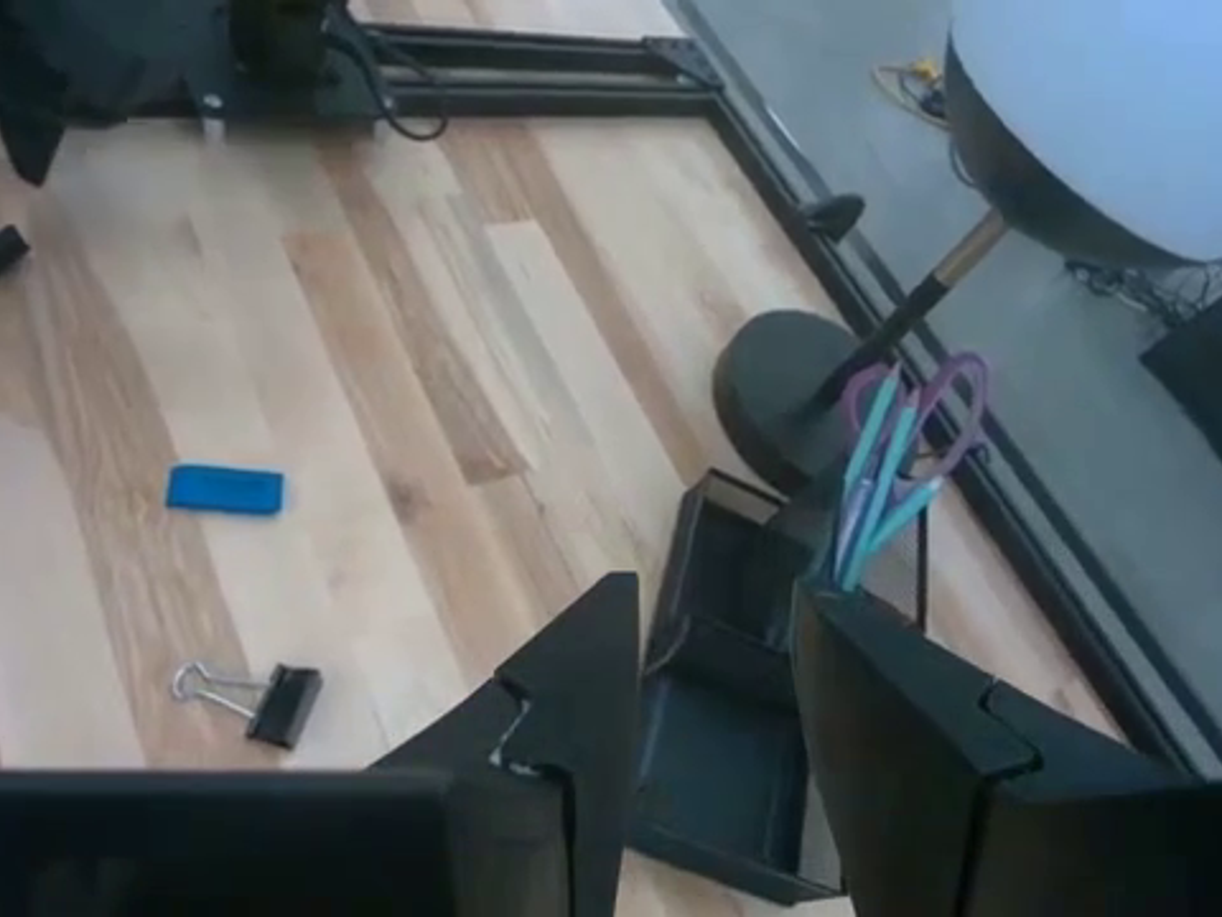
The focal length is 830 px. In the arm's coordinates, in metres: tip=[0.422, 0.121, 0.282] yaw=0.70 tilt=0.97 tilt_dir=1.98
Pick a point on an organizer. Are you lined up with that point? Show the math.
Organizer: at (726, 727)
Going straight down, the gripper lands at: (381, 855)
Gap right in the picture ≈ 0.167 m
Gap up in the picture ≈ 0.071 m
Picture right, in the arm's axes = (cos(yaw), sin(yaw)) = (cos(0.70), sin(0.70)) = (0.765, 0.644)
Picture up, in the arm's axes = (-sin(yaw), cos(yaw)) = (-0.644, 0.765)
Move = gap right × picture right + gap up × picture up = 0.167 × (0.765, 0.644) + 0.071 × (-0.644, 0.765) = (0.082, 0.162) m
Goal = tip + move = (0.422, 0.121) + (0.082, 0.162) = (0.504, 0.283) m
Distance to move = √(0.082² + 0.162²) = 0.182 m
Lined up (within 0.02 m)? 0.182 ≥ 0.02, so no
